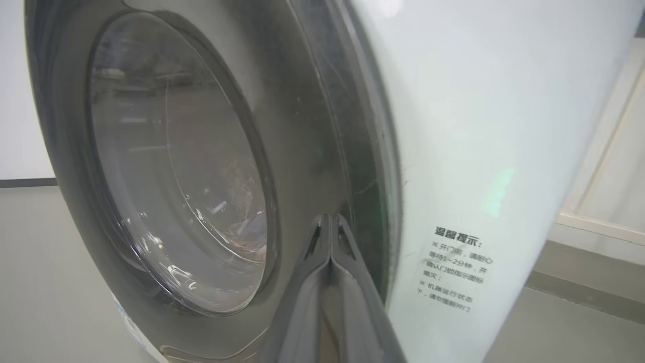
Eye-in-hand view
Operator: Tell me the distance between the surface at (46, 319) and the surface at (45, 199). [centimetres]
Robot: 75
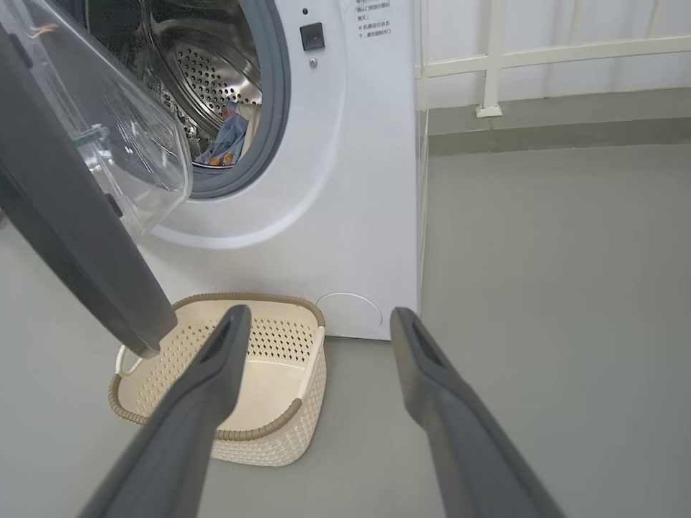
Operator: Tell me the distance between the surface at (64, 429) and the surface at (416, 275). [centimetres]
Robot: 62
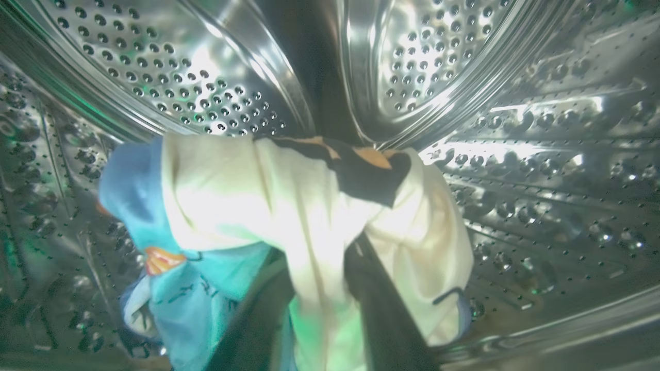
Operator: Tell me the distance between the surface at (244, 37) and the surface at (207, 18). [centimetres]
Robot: 3
